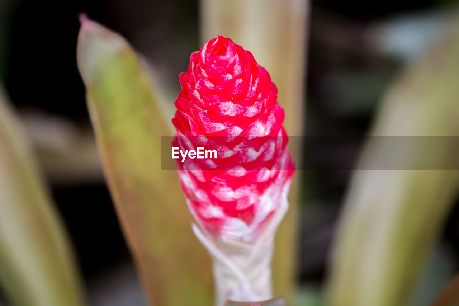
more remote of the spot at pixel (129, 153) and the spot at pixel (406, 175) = spot at pixel (406, 175)
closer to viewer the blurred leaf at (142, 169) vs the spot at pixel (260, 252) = spot at pixel (260, 252)
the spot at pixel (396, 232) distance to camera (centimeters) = 41.6
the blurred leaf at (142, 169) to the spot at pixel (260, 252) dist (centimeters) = 9.2
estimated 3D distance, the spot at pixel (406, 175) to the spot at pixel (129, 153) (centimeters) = 17.7
